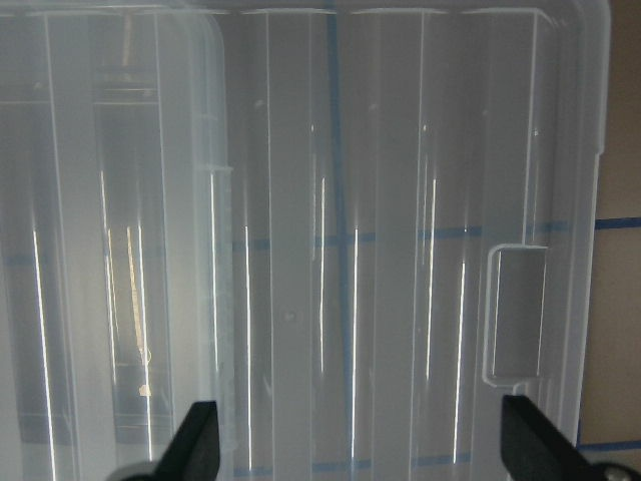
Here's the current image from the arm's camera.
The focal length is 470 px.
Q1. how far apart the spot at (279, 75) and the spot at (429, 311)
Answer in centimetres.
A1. Roughly 27.1 centimetres

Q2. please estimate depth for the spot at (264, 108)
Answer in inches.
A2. Roughly 17.2 inches

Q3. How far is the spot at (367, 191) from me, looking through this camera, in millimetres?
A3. Roughly 451 millimetres

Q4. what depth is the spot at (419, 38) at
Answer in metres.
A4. Roughly 0.432 metres

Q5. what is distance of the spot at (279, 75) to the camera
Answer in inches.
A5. Roughly 17.1 inches

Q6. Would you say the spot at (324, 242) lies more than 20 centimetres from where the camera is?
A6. Yes

